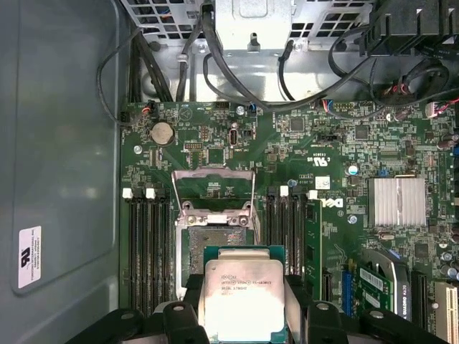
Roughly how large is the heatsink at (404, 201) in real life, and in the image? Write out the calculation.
Physical size: about 4.6 cm
Opposite edges: (369, 201), (425, 201)
Size in pixels = 425 - 369 = 56 px
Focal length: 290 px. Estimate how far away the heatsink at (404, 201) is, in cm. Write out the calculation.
Depth = focal length * physical size / size in pixels = 290 * 4.6 / 56 = 23.8 cm
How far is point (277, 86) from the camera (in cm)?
27.1
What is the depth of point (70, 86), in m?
0.184
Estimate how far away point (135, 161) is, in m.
0.262
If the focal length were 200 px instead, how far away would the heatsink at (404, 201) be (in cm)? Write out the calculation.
Depth = focal length * physical size / size in pixels = 200 * 4.6 / 56 = 16.4 cm
